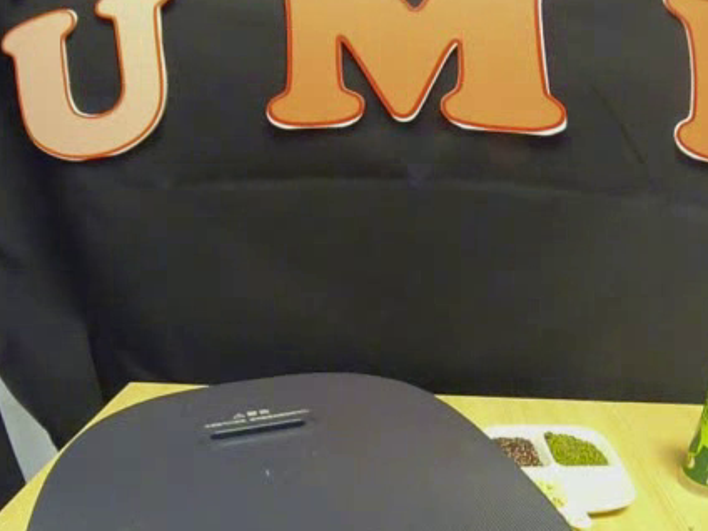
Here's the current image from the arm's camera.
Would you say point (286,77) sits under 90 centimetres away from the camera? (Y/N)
Y.
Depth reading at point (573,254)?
About 65.4 centimetres.
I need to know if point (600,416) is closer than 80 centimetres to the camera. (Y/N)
Y.
